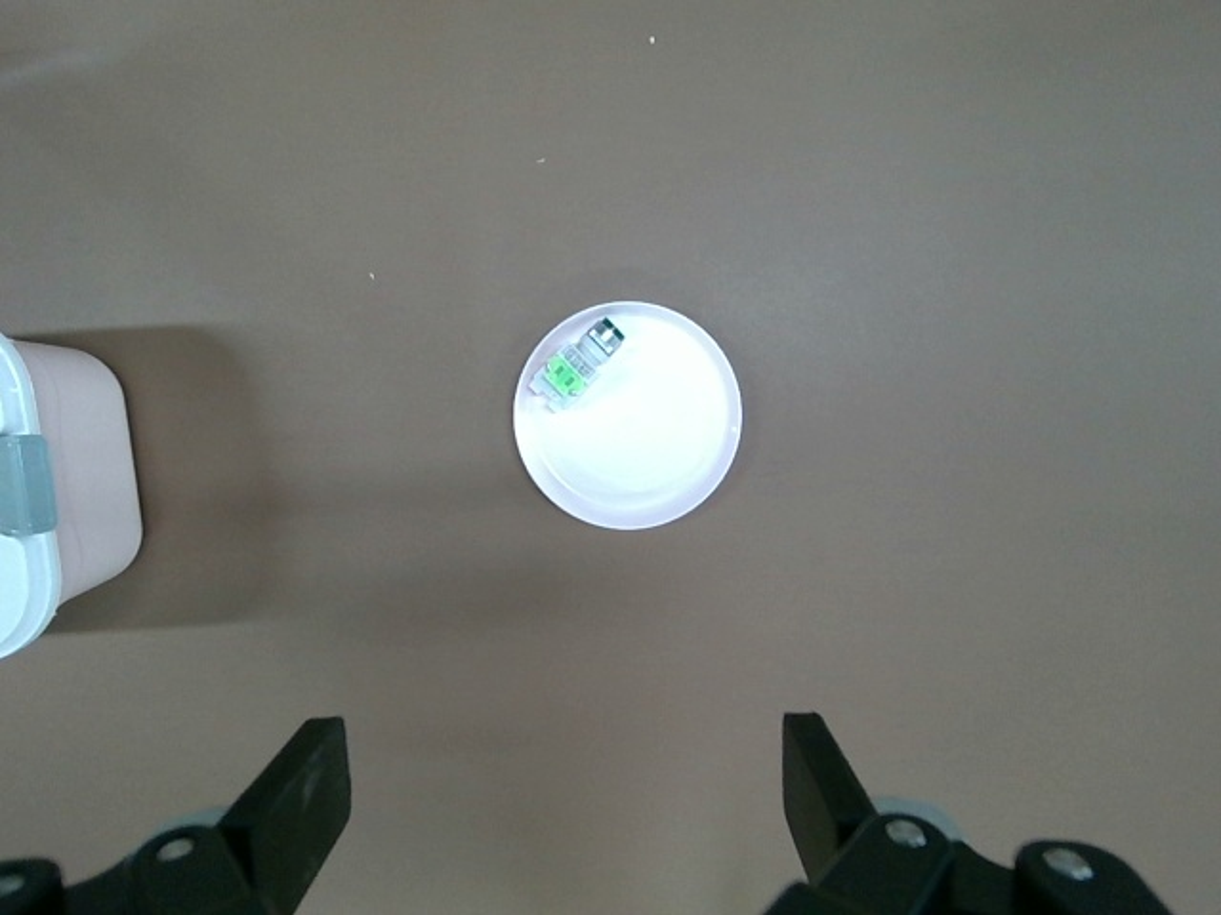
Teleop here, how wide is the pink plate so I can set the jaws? It measures about 18.6 cm.
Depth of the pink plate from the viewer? 61.4 cm, roughly.
